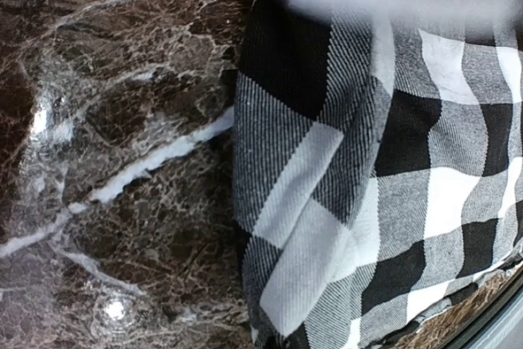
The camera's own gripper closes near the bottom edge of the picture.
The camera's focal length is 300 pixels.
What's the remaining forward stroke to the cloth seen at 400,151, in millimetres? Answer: 49 millimetres.
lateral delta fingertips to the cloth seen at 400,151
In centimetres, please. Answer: About 4.8 centimetres right.
